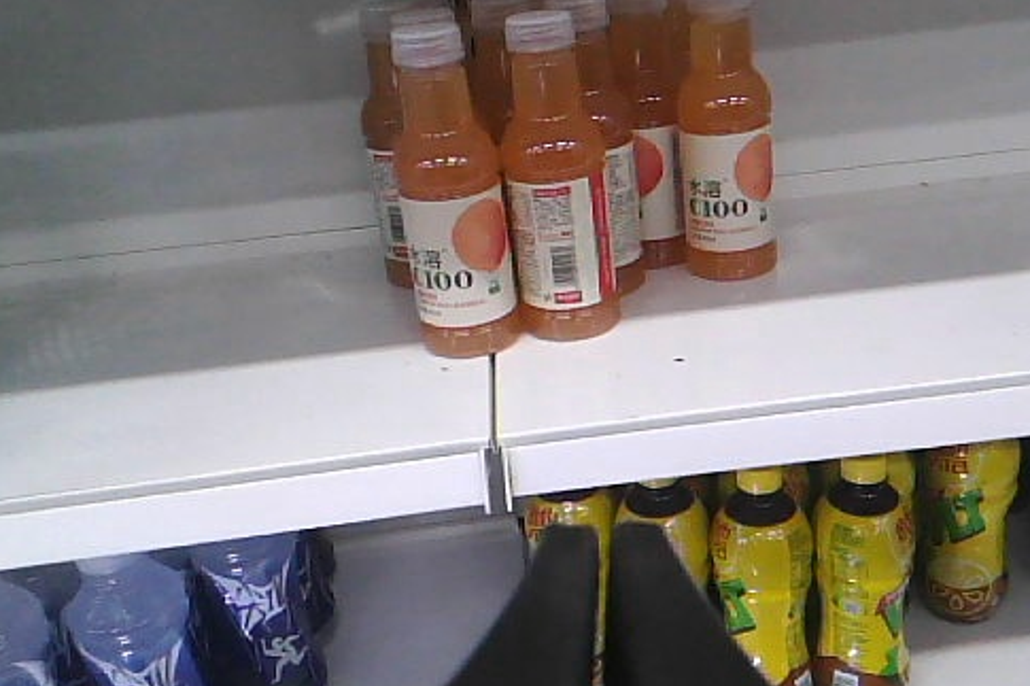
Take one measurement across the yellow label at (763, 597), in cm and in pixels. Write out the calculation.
Real span ≈ 5.7 cm
Opposite edges: (721, 597), (805, 597)
Span in pixels = 805 − 721 = 84 px
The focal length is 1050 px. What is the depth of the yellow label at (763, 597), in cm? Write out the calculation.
Distance from the camera = focal length × real span / span in pixels = 1050 × 5.7 / 84 = 71.2 cm
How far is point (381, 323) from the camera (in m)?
0.719
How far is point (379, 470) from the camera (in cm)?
55.6
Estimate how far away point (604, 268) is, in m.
0.660
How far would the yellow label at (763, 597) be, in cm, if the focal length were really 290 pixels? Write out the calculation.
Distance from the camera = focal length × real span / span in pixels = 290 × 5.7 / 84 = 19.7 cm
